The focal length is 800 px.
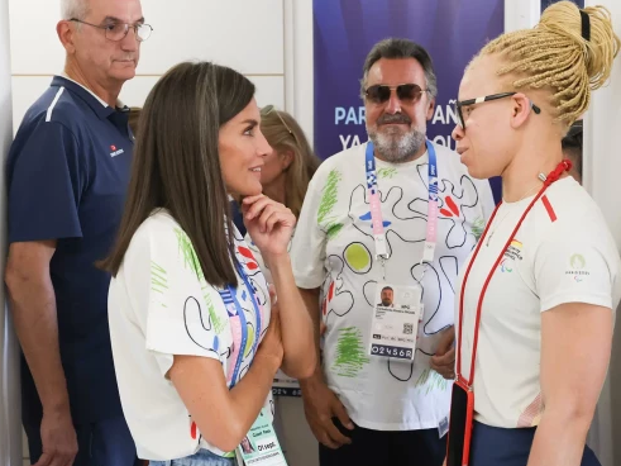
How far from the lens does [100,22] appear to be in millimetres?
2494

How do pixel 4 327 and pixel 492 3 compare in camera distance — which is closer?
pixel 4 327

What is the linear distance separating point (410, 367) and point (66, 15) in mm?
1534

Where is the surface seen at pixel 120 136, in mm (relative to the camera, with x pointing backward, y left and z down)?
(-2425, 573, -293)

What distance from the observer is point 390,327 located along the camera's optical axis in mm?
2350

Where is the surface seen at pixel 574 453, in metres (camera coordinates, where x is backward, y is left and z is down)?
(-1.29, -0.43, 0.36)

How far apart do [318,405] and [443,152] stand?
896mm

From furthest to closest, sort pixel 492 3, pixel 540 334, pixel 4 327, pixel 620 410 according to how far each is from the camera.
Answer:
1. pixel 492 3
2. pixel 4 327
3. pixel 620 410
4. pixel 540 334

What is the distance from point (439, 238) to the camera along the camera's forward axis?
2377 mm

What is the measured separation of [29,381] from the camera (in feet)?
7.44

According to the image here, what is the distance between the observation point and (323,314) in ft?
8.34

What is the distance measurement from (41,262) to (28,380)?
40cm

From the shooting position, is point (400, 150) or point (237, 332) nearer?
point (237, 332)

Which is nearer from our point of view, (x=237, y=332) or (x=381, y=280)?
(x=237, y=332)

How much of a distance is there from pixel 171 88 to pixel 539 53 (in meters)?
0.69

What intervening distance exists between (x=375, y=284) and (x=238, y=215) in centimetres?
62

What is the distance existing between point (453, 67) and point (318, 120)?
62 cm

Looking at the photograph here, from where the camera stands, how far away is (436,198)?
242 centimetres

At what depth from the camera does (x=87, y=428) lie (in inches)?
87.9

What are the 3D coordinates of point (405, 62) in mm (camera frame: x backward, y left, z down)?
(-2594, -311, -559)

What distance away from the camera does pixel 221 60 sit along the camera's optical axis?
3537 millimetres

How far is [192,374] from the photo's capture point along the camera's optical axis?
53.8 inches

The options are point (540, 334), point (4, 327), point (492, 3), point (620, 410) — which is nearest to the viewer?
point (540, 334)
